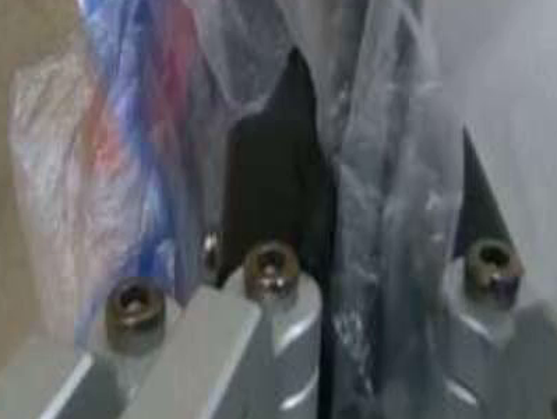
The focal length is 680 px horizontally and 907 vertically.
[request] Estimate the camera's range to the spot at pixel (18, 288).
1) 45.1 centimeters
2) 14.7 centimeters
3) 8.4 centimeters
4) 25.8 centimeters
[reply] 1
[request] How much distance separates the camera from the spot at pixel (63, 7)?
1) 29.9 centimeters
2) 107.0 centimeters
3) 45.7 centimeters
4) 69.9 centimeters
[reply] 3
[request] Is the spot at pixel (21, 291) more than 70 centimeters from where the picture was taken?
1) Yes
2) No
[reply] 2
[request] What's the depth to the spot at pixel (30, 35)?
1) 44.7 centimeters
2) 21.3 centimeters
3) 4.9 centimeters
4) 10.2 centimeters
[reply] 1
